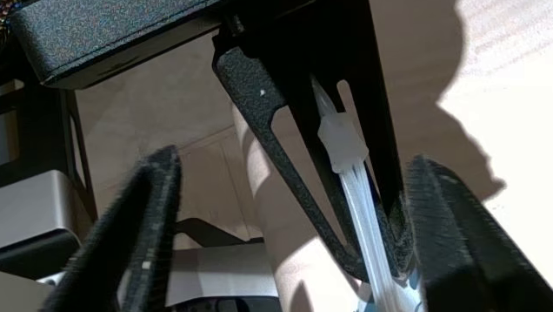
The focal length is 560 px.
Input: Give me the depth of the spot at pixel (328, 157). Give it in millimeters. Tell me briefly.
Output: About 164mm.
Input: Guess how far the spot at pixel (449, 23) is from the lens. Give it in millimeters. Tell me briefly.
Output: Around 307mm.
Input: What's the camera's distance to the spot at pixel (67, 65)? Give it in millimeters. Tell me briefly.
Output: The spot at pixel (67, 65) sits about 125mm away.
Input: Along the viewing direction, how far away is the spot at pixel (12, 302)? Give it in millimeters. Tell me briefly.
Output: 326mm from the camera.
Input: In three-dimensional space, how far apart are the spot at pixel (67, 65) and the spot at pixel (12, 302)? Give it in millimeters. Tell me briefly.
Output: About 254mm apart.
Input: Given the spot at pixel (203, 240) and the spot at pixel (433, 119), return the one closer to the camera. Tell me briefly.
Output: The closer one is the spot at pixel (433, 119).
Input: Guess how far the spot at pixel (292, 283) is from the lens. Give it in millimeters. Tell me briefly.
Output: It's 265mm away.
